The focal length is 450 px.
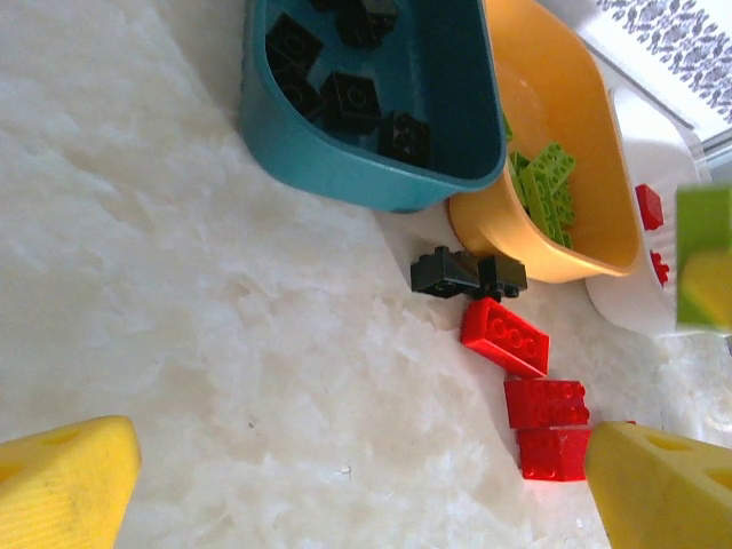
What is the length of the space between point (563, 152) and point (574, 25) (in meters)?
0.326

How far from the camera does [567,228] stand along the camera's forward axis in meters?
0.405

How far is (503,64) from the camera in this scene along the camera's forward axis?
43.4 cm

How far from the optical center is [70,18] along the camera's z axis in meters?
0.228

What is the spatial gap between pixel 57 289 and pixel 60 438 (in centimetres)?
13.5

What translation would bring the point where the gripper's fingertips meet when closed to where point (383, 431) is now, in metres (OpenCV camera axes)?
(0.014, 0.053, 0.160)

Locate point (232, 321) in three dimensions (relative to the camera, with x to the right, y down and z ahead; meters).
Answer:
(-0.063, 0.022, 0.226)

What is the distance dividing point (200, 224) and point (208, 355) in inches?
2.66

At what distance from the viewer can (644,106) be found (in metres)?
0.465

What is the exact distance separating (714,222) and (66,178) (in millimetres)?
286

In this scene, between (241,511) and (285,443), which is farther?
(285,443)

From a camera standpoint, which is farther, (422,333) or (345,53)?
(345,53)

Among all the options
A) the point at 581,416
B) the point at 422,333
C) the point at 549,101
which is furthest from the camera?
the point at 549,101

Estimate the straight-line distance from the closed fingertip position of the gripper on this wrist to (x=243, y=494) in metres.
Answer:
0.139

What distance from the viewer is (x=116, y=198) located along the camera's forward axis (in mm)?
214

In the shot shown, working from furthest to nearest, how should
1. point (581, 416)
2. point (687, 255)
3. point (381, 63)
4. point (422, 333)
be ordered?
1. point (381, 63)
2. point (581, 416)
3. point (422, 333)
4. point (687, 255)

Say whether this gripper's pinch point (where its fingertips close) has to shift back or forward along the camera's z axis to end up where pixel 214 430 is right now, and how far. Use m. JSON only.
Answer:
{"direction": "forward", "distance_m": 0.113}

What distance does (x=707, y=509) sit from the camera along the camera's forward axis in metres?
0.064

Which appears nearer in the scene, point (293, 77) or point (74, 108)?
point (74, 108)

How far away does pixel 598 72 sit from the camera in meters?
0.413

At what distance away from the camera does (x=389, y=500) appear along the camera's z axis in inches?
9.58

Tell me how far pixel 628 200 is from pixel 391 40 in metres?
0.233

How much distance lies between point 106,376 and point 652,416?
448mm

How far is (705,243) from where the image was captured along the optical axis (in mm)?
192

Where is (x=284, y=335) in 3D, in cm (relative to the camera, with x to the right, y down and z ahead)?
(-3.9, 3.0, 24.0)

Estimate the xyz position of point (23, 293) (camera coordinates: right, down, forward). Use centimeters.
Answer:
(-13.7, 0.6, 18.3)

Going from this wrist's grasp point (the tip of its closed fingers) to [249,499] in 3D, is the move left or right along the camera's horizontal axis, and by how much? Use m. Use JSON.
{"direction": "left", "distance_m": 0.051}
